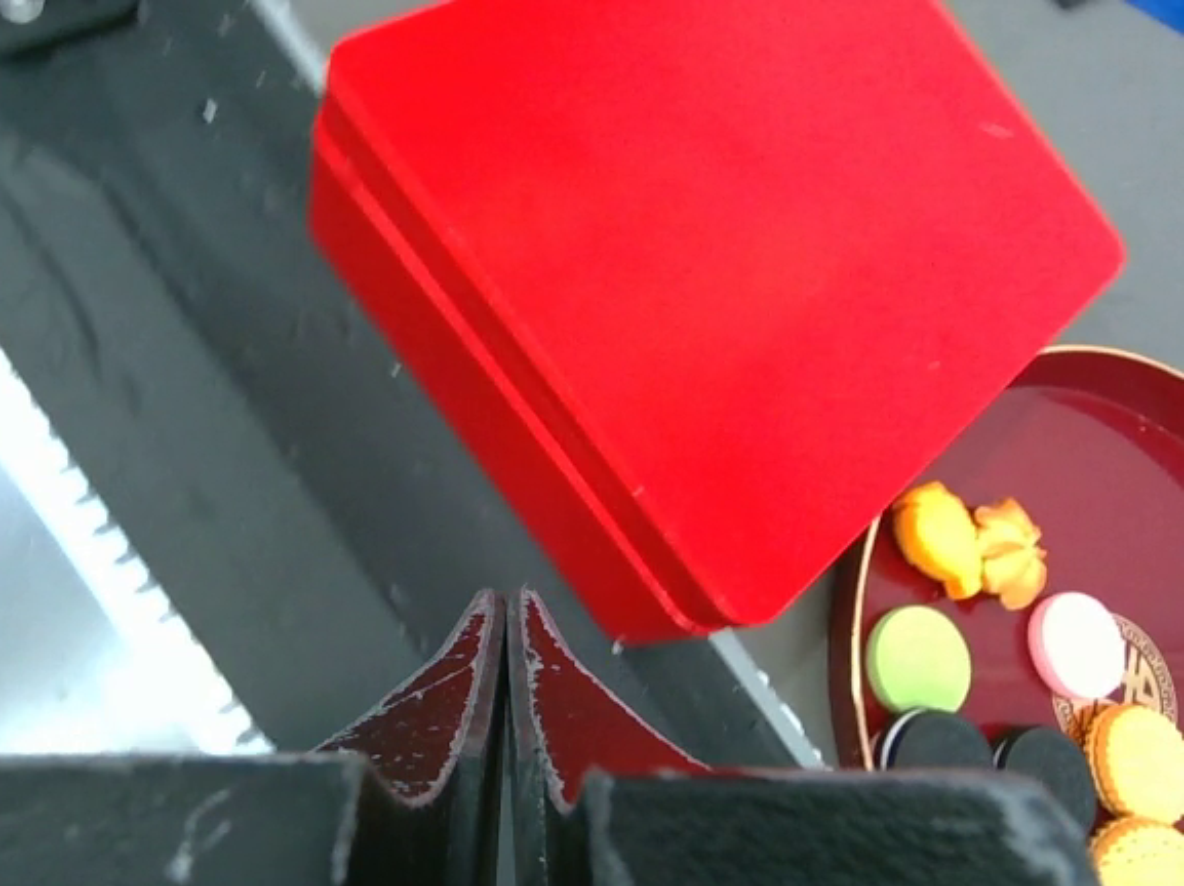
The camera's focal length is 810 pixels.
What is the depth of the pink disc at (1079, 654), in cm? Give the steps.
True size ≈ 4.4 cm
Endpoints: (1059, 593), (1094, 699)
Size in pixels = √((1094 − 1059)² + (699 − 593)²) = 112 px
Depth = focal length × true size / size in pixels = 810 × 4.4 / 112 = 31.8 cm
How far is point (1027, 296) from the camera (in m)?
0.287
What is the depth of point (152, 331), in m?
0.263
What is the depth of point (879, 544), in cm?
32.2
